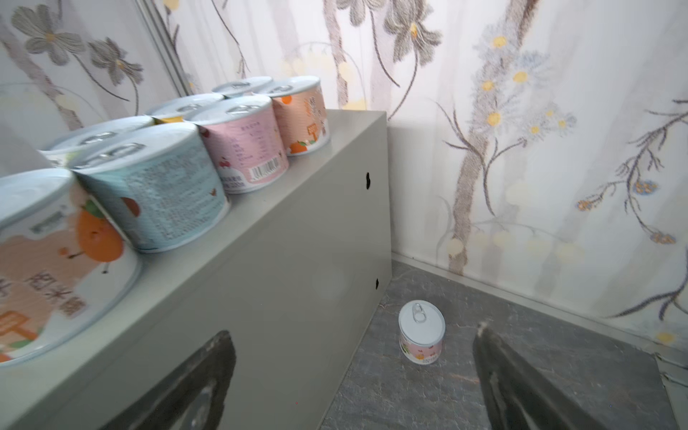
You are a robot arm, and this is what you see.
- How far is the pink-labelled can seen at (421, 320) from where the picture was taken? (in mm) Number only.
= 414
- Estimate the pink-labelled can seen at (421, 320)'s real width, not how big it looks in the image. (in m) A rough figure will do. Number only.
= 0.07
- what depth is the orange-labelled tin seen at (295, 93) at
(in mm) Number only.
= 239
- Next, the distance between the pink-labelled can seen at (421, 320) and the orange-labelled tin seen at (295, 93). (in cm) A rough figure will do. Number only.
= 38
